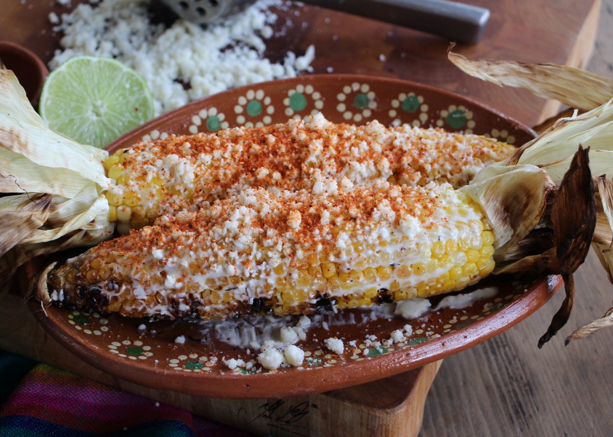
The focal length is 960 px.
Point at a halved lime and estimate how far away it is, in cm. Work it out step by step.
Location: (95, 100)
Endpoints: (41, 99), (152, 101)
Apparent size = sqrt((152 - 41)^2 + (101 - 99)^2) = 111 px
Physical size: about 5.4 cm
Depth = focal length * physical size / apparent size = 960 * 5.4 / 111 = 46.7 cm
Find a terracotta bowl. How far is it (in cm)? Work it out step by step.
Location: (355, 328)
Endpoints: (101, 369), (531, 133)
Apparent size = sqrt((531 - 101)^2 + (369 - 133)^2) = 491 px
Physical size: about 18.9 cm
Depth = focal length * physical size / apparent size = 960 * 18.9 / 491 = 37.0 cm
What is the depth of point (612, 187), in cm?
34.3
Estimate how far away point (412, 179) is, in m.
0.387
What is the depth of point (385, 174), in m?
0.387
